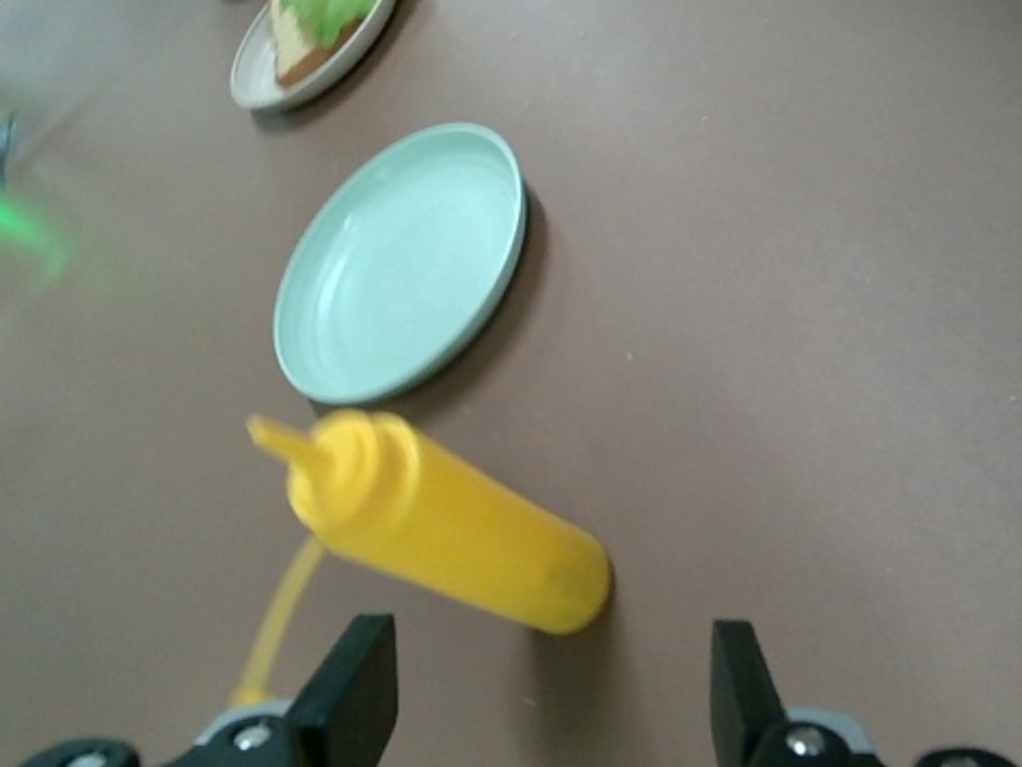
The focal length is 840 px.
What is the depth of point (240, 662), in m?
0.46
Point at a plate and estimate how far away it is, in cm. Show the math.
Location: (402, 264)
Edges: (289, 380), (514, 155)
Span in the image = √((514 - 289)² + (380 - 155)²) = 318 px
Actual span ≈ 19.6 cm
Distance from the camera = focal length · actual span / span in the image = 840 · 19.6 / 318 = 51.8 cm
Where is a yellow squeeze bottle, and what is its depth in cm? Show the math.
Location: (398, 506)
Edges: (389, 574), (459, 460)
Span in the image = √((459 - 389)² + (574 - 460)²) = 134 px
Actual span ≈ 4.5 cm
Distance from the camera = focal length · actual span / span in the image = 840 · 4.5 / 134 = 28.2 cm
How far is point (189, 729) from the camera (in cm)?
46.1
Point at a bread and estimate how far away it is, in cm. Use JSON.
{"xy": [301, 52], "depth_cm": 73.5}
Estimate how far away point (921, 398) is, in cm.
33.5
